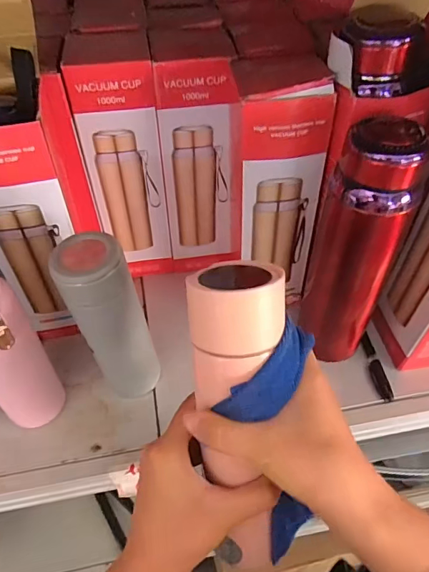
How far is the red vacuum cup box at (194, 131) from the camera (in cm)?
54.3
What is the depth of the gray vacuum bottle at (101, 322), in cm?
43.2
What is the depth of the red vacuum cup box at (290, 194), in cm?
47.5
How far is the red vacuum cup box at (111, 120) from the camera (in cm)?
54.0
